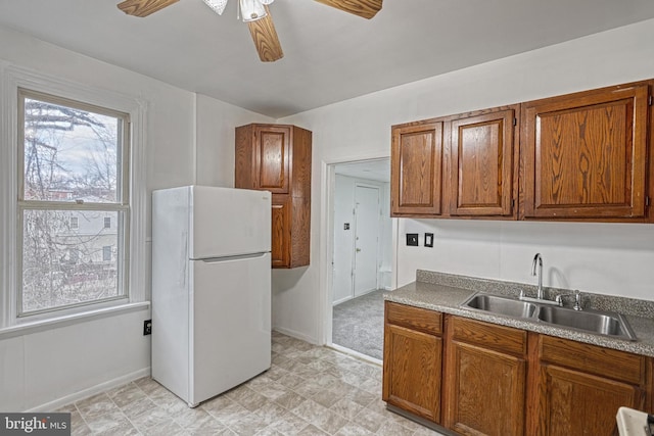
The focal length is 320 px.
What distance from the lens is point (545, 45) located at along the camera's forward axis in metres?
2.12

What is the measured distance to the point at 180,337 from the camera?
2363 mm

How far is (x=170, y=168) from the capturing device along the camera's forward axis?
9.41 ft

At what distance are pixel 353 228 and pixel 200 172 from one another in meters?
2.90

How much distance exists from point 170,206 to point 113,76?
1.12m

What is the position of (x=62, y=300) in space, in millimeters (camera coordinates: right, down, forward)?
(-1912, 599, 2316)

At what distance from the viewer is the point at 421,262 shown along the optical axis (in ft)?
8.82

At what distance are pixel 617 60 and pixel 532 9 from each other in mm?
674

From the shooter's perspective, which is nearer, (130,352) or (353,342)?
(130,352)

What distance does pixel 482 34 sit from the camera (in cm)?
200

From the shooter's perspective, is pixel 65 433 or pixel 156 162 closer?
pixel 65 433

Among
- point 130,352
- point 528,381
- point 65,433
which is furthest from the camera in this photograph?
point 130,352

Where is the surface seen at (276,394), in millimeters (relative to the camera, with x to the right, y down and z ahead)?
(-392, 1368, 2477)

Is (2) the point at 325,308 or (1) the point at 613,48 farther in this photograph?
(2) the point at 325,308

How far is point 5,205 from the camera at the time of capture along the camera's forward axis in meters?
2.03

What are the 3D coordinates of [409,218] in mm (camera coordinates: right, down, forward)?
(658, 0, 2561)

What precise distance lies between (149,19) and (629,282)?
10.6ft

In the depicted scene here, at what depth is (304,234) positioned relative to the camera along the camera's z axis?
133 inches

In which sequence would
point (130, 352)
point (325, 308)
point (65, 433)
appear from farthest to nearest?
point (325, 308)
point (130, 352)
point (65, 433)

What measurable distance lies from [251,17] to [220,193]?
129cm

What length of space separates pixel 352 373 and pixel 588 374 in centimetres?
175

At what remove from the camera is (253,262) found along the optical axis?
8.74 feet

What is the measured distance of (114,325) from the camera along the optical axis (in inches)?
99.3
